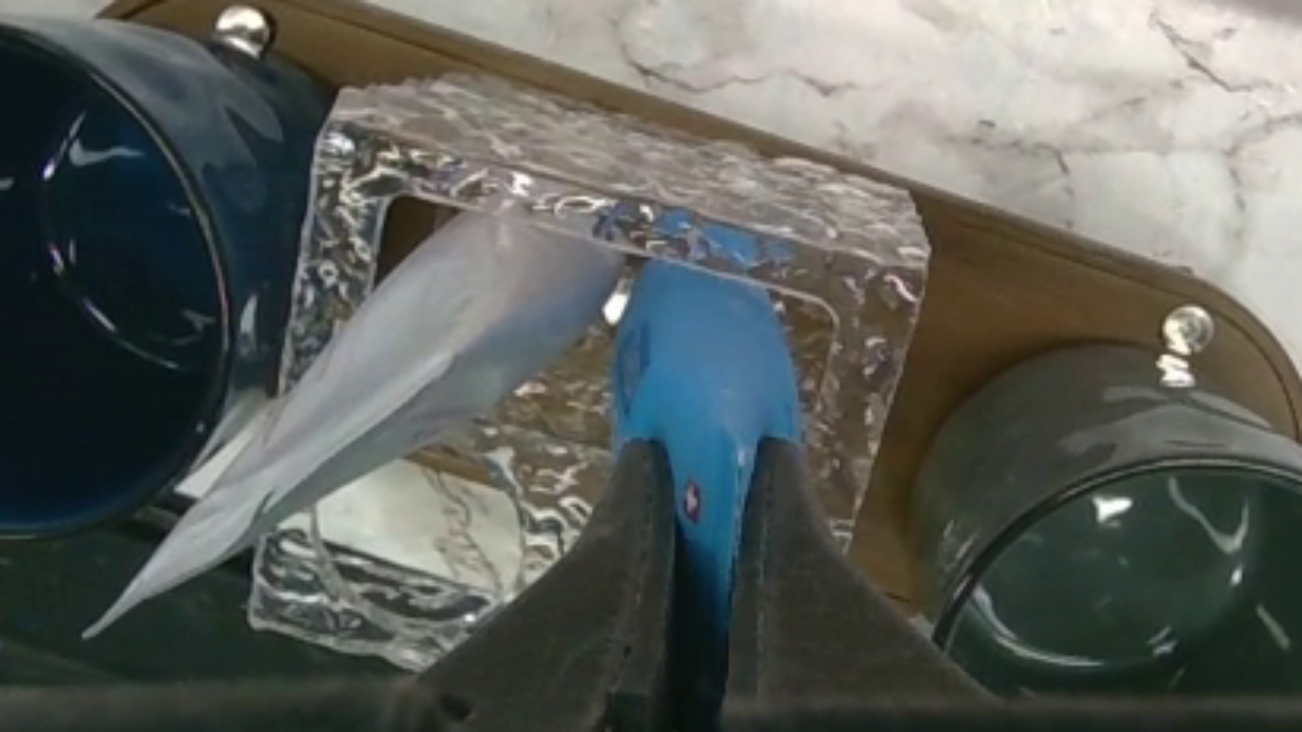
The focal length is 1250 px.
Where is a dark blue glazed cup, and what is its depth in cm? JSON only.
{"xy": [26, 226], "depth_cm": 27.0}
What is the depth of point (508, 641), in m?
0.088
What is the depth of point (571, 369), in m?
0.207
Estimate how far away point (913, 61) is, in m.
0.297
